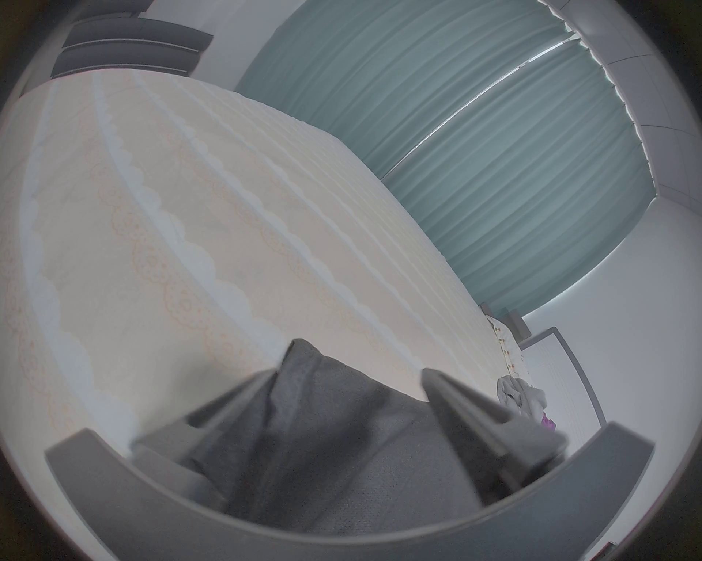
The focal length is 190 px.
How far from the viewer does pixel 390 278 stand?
258 millimetres

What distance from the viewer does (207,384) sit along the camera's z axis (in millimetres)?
63

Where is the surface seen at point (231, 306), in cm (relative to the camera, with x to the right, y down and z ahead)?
(-6.3, 1.4, 9.1)

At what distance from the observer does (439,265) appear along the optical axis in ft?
2.31

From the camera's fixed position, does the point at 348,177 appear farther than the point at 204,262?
Yes

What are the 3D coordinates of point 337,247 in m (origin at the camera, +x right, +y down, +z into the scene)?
(-0.014, -0.035, 0.203)

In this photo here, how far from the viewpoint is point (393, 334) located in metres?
0.19

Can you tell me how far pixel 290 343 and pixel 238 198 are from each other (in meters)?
0.12

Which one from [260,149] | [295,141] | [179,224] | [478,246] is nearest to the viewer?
[179,224]

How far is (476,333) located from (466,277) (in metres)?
1.01

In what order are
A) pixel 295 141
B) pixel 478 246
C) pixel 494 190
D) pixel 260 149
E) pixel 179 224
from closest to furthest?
pixel 179 224, pixel 260 149, pixel 295 141, pixel 494 190, pixel 478 246

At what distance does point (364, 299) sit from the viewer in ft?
0.60

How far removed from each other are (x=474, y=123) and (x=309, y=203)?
1.45 metres

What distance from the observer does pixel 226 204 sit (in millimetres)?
123

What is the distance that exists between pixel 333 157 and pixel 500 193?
124.4cm

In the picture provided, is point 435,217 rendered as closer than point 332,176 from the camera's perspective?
No

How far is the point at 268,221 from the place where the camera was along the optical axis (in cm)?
14.7

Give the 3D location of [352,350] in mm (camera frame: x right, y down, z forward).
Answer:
(2, 52, 135)

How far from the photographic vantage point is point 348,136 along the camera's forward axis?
1.18 meters

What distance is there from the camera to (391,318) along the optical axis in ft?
0.66

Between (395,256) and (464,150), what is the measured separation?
1264 millimetres

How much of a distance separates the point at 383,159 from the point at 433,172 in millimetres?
355

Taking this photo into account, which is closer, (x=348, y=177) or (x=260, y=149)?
(x=260, y=149)
